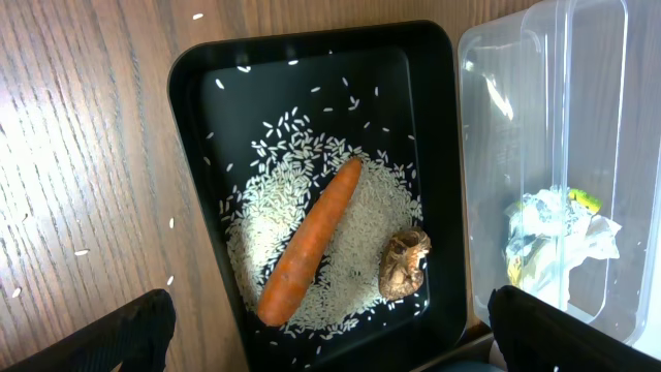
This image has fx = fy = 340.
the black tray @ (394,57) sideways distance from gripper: right by 0.047 meters
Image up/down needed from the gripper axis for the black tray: up
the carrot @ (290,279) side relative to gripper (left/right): left
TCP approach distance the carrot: 0.111 meters
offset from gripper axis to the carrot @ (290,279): left by 0.029 meters, down by 0.089 meters
